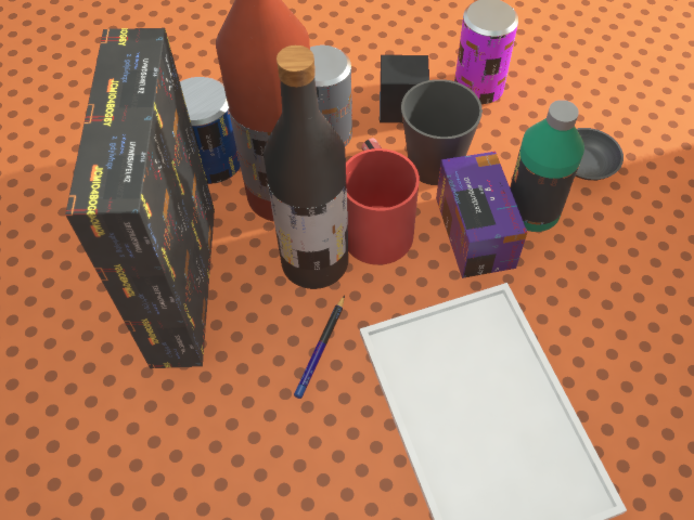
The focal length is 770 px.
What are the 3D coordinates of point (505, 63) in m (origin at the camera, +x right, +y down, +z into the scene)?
(0.197, -0.244, 0.948)

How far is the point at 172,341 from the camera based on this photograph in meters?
0.757

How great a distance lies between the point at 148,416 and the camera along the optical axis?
0.779 meters

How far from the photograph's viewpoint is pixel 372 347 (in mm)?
802

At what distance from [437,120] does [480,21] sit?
12.7cm

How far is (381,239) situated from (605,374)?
0.274 m

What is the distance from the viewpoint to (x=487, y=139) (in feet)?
3.179

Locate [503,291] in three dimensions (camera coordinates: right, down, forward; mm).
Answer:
(172, 35, 841)

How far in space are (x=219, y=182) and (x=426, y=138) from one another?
10.18 inches

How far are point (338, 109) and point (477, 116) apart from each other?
160mm

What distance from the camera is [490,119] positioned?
3.237 ft

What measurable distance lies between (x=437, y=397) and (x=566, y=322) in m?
0.169

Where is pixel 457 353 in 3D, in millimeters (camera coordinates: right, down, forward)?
(116, 98, 805)

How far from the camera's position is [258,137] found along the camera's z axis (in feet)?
2.564

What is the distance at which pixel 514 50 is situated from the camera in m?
1.055

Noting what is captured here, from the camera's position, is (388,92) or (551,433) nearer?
(551,433)

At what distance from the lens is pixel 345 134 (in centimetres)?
94.2

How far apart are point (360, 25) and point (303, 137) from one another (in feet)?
1.554

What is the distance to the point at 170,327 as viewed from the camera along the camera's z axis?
0.732m
